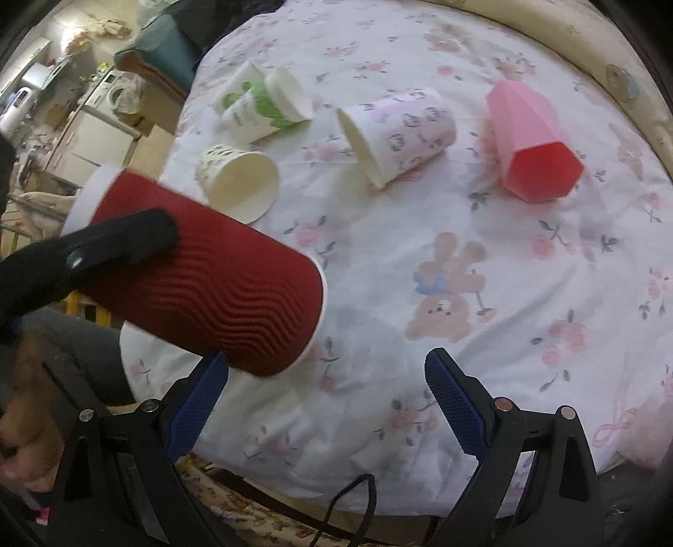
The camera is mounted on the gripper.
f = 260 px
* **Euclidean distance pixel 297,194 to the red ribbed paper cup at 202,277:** 16.1 centimetres.
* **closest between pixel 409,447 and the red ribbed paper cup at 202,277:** The red ribbed paper cup at 202,277.
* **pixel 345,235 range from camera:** 20.2 centimetres.
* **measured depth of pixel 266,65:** 31.4 centimetres.
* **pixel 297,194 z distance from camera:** 22.9 centimetres.
